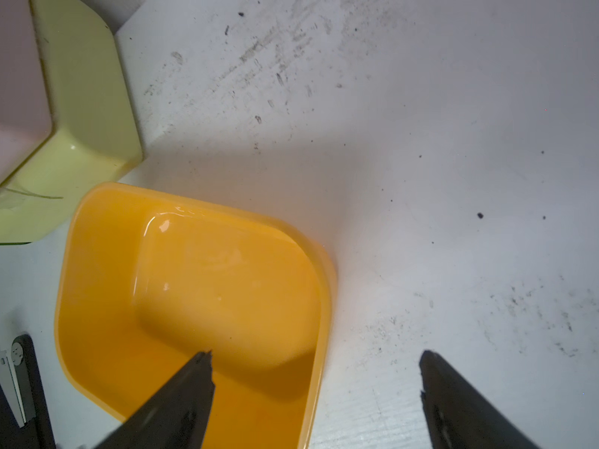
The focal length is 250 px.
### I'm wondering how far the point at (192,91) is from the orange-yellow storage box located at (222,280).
The distance is about 188 millimeters.

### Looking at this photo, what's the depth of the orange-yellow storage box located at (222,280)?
244 millimeters or so.

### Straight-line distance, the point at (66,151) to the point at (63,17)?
Approximately 138 millimeters.

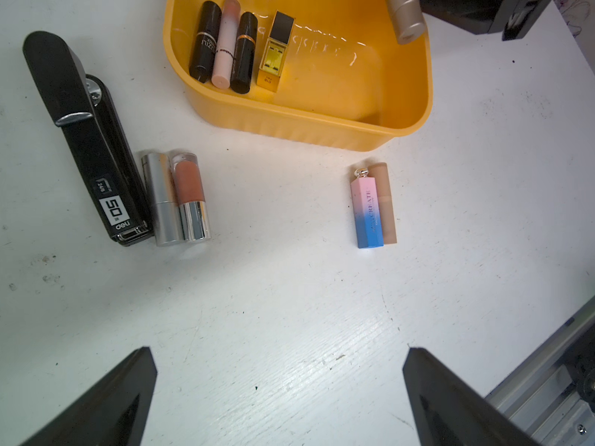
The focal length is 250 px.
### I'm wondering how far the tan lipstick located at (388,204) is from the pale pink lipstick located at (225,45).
The distance is about 224 millimeters.

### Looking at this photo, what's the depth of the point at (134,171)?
217 millimeters or so.

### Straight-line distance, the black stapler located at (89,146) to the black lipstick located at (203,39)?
Approximately 143 millimeters.

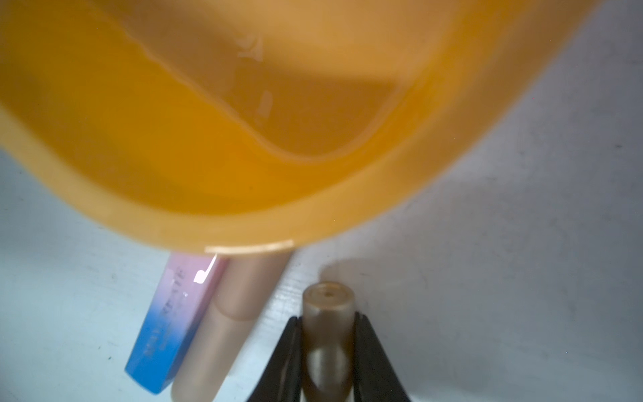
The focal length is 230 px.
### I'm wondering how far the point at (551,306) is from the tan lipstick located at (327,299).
The distance is about 84 millimeters.

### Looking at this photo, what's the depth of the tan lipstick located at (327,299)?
84 millimeters or so.

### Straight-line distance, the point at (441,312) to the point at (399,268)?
Approximately 23 millimeters.

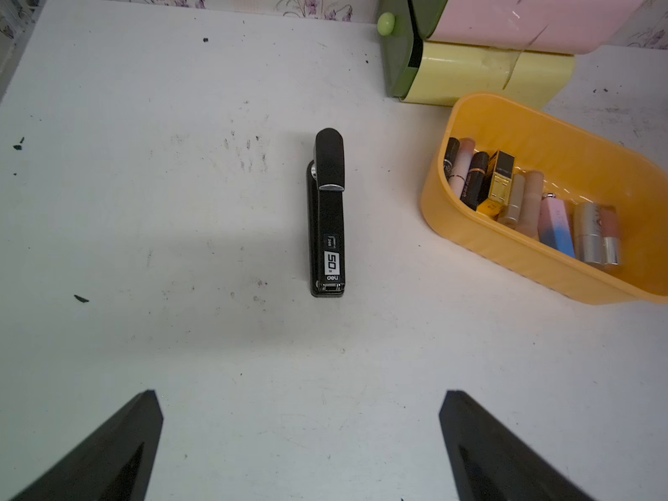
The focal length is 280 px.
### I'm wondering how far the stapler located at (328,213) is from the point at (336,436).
The distance is about 176 millimeters.

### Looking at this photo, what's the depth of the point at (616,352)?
312 millimeters or so.

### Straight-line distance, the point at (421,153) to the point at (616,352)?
Approximately 279 millimeters.

